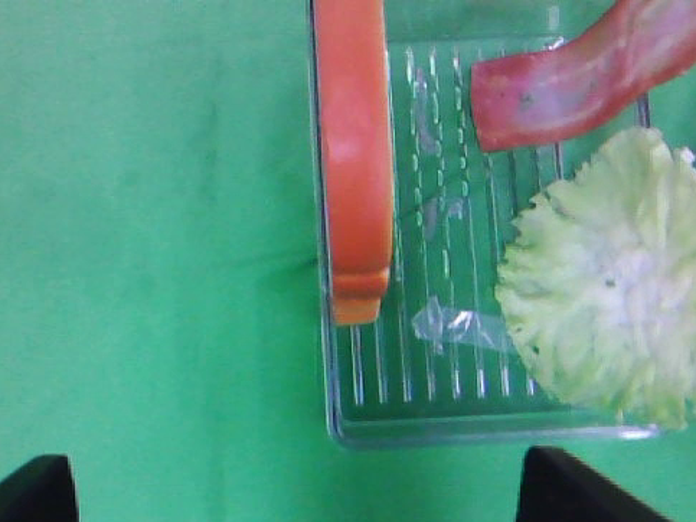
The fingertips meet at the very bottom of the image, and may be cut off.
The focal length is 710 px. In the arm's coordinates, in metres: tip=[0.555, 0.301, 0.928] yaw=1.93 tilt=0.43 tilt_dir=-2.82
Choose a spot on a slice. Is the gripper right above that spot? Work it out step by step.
Slice: pixel (543, 97)
Spot straight below the gripper: (275, 416)
Gap right in the picture ≈ 0.121 m
Gap up in the picture ≈ 0.149 m
Picture right, in the arm's axes = (cos(yaw), sin(yaw)) = (cos(1.93), sin(1.93)) = (-0.352, 0.936)
Picture up, in the arm's axes = (-sin(yaw), cos(yaw)) = (-0.936, -0.352)
Move = gap right × picture right + gap up × picture up = 0.121 × (-0.352, 0.936) + 0.149 × (-0.936, -0.352) = (-0.182, 0.061) m
Target = tip + move = (0.555, 0.301) + (-0.182, 0.061) = (0.373, 0.362) m
Distance to move = √((-0.182)² + 0.061²) = 0.192 m
Lined up (within 0.02 m)? 0.192 ≥ 0.02, so no
